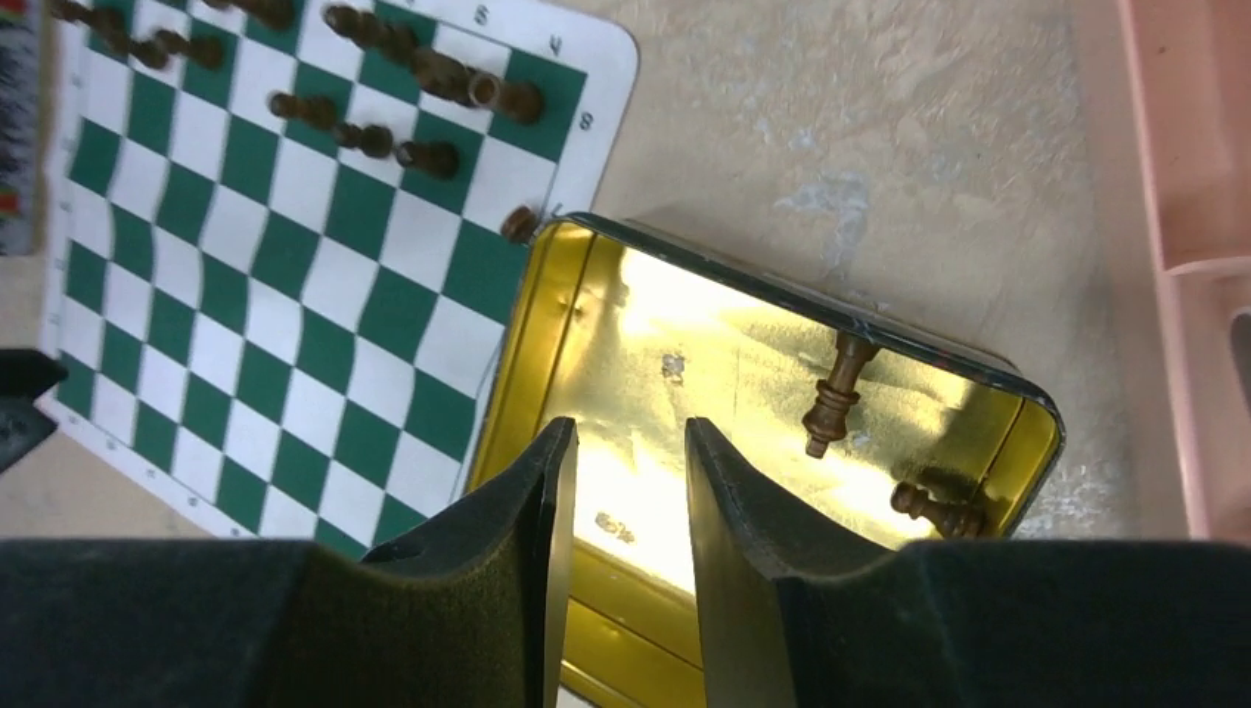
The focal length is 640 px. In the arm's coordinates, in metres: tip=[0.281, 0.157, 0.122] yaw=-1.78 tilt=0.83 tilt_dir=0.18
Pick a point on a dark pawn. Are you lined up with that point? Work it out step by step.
Dark pawn: at (431, 158)
Where the gripper would land, going straight down: (741, 364)
Error right in the image ≈ -0.129 m
Error up in the image ≈ 0.083 m
Image right, in the arm's axes = (cos(yaw), sin(yaw)) = (cos(-1.78), sin(-1.78)) = (-0.208, -0.978)
Image up, in the arm's axes = (-sin(yaw), cos(yaw)) = (0.978, -0.208)
Move = error right · image right + error up · image up = -0.129 · (-0.208, -0.978) + 0.083 · (0.978, -0.208) = (0.108, 0.109) m
New position = tip + move = (0.281, 0.157) + (0.108, 0.109) = (0.389, 0.266) m
Length of the move = √(0.108² + 0.109²) = 0.153 m
Lined up (within 0.02 m)? 0.153 ≥ 0.02, so no
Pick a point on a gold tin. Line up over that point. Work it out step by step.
Gold tin: at (663, 335)
Where the gripper would land, going straight down: (741, 364)
Error right in the image ≈ -0.032 m
Error up in the image ≈ 0.011 m
Image right, in the arm's axes = (cos(yaw), sin(yaw)) = (cos(-1.78), sin(-1.78)) = (-0.208, -0.978)
Image up, in the arm's axes = (-sin(yaw), cos(yaw)) = (0.978, -0.208)
Move = error right · image right + error up · image up = -0.032 · (-0.208, -0.978) + 0.011 · (0.978, -0.208) = (0.017, 0.029) m
New position = tip + move = (0.281, 0.157) + (0.017, 0.029) = (0.298, 0.186) m
Length of the move = √(0.017² + 0.029²) = 0.034 m
Lined up before the move (within 0.02 m)? 0.034 ≥ 0.02, so no
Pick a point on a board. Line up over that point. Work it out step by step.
Board: at (283, 279)
Where the gripper would land, going straight down: (741, 364)
Error right in the image ≈ -0.237 m
Error up in the image ≈ 0.033 m
Image right, in the arm's axes = (cos(yaw), sin(yaw)) = (cos(-1.78), sin(-1.78)) = (-0.208, -0.978)
Image up, in the arm's axes = (-sin(yaw), cos(yaw)) = (0.978, -0.208)
Move = error right · image right + error up · image up = -0.237 · (-0.208, -0.978) + 0.033 · (0.978, -0.208) = (0.082, 0.225) m
New position = tip + move = (0.281, 0.157) + (0.082, 0.225) = (0.363, 0.382) m
Length of the move = √(0.082² + 0.225²) = 0.239 m
Lined up before the move (within 0.02 m)? 0.239 ≥ 0.02, so no
